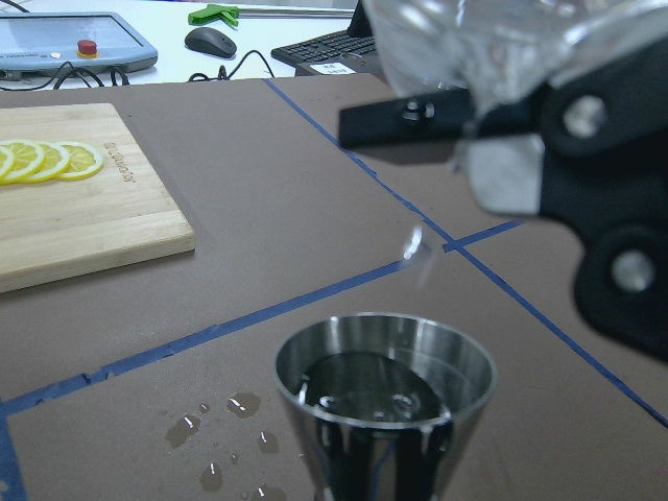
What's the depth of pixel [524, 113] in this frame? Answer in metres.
0.074

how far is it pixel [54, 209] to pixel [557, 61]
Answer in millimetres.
397

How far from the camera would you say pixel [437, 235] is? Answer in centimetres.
49.6

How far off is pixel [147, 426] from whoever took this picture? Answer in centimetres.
28.1

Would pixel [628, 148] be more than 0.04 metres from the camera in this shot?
Yes

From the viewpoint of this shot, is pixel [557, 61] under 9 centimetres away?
Yes

